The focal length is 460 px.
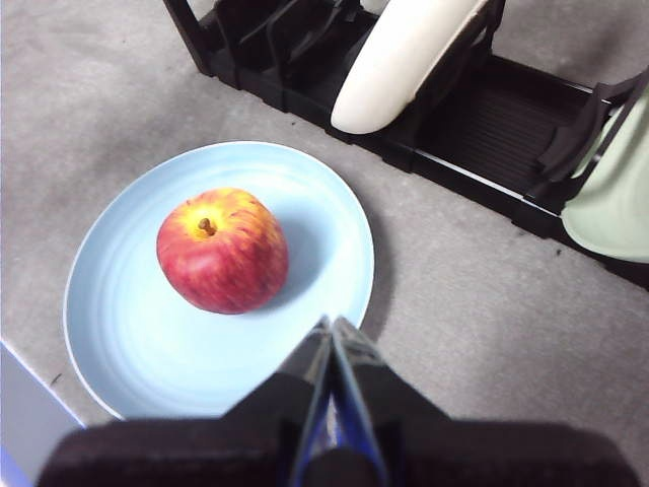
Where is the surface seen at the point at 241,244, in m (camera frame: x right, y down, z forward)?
(-0.049, 0.001, 0.245)

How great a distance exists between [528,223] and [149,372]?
254mm

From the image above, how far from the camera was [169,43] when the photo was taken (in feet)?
1.445

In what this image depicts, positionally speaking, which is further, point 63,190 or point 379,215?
point 63,190

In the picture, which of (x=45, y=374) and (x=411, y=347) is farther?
(x=45, y=374)

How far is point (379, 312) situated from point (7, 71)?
0.450 metres

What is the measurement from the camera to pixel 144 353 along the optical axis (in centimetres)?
28.9

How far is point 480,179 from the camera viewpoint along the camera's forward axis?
0.296m

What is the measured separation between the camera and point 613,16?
37.5cm

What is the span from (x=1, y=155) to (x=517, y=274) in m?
0.432

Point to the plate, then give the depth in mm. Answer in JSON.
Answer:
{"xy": [133, 335], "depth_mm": 296}

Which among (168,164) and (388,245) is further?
(168,164)

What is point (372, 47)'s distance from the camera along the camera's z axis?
199mm

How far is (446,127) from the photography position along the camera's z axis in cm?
33.5

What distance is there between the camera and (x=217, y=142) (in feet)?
1.226

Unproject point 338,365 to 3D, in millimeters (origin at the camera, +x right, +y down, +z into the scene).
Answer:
(1, 29, 107)

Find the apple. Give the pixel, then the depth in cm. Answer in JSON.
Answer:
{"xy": [222, 249], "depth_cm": 24.3}

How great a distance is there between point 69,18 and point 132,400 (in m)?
0.427

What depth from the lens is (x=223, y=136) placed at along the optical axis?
1.233 feet
